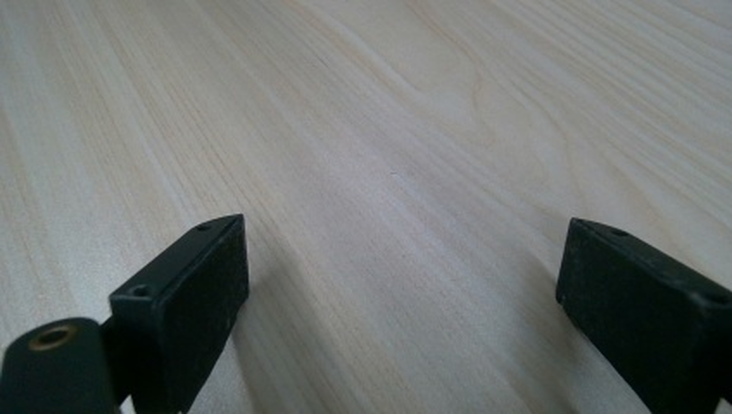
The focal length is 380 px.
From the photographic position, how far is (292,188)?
0.383 ft

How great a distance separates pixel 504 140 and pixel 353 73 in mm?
60

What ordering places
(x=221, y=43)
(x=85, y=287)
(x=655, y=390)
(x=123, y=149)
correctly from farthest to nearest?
1. (x=221, y=43)
2. (x=123, y=149)
3. (x=85, y=287)
4. (x=655, y=390)

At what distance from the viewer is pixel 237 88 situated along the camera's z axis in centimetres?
13.7

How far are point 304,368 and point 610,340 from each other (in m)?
0.067

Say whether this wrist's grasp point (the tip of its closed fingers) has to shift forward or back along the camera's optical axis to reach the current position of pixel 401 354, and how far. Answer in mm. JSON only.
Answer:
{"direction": "back", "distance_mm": 18}

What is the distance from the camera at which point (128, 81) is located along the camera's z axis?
0.458 ft

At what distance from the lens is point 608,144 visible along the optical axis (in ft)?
0.411

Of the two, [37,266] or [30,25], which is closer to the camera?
[37,266]

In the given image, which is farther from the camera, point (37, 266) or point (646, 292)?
point (37, 266)

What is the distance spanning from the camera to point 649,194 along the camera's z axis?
11.6 cm

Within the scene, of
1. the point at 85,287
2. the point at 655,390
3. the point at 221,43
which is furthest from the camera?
the point at 221,43

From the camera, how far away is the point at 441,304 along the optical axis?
10.0 cm

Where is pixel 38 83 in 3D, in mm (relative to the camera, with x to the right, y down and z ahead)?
(-122, -46, 140)

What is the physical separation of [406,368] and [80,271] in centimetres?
9.4

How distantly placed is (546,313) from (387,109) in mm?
81

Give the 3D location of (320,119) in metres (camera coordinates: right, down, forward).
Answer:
(-0.016, -0.030, 0.130)

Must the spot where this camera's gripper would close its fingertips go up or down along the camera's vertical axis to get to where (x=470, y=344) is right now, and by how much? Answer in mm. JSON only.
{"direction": "down", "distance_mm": 29}

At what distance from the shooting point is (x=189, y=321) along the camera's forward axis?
0.208 ft

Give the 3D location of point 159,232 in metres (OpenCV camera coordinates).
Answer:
(-0.061, 0.008, 0.110)

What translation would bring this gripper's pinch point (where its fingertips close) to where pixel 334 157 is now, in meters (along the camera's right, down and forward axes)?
(-0.019, -0.022, 0.010)

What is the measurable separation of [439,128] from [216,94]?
81 mm

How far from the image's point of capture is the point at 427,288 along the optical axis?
0.335 feet

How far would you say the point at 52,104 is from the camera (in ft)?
0.442

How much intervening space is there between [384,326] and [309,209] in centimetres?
4.0

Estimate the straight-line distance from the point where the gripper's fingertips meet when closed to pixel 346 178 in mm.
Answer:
22
